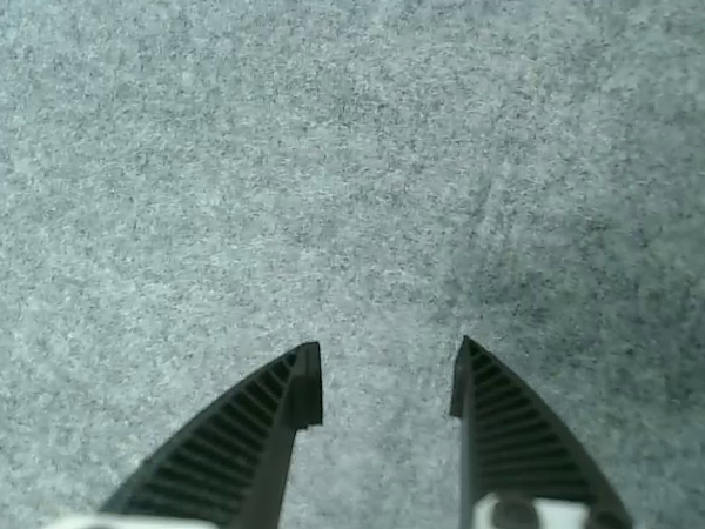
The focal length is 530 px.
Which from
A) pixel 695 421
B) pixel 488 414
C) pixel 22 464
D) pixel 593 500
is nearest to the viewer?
pixel 593 500

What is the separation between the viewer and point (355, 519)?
199 mm

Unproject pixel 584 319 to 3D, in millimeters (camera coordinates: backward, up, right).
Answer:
(-192, -20, 84)

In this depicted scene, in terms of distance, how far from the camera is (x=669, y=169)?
0.627ft

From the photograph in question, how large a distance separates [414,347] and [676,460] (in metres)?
0.10

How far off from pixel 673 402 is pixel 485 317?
0.07 m

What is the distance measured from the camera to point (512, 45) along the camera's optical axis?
204mm

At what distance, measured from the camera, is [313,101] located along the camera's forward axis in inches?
8.48

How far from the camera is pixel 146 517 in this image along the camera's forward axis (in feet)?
0.25

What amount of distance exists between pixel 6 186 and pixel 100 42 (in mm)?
77

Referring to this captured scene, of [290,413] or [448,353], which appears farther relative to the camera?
[448,353]

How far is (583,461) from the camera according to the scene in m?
0.09

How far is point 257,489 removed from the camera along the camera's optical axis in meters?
0.09

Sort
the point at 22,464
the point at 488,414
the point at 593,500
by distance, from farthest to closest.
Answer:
the point at 22,464 > the point at 488,414 > the point at 593,500

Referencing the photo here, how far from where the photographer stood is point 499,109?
0.20 meters

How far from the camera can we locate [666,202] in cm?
19.0

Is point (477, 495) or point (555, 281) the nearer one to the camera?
point (477, 495)

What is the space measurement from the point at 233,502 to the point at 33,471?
189mm

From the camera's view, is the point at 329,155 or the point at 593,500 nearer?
the point at 593,500

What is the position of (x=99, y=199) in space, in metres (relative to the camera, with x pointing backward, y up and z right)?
(-0.229, 0.028, -0.109)

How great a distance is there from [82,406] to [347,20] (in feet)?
0.63

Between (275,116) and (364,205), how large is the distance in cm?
5.3

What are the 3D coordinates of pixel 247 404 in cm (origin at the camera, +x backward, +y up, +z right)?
(-10.9, -2.9, -2.2)
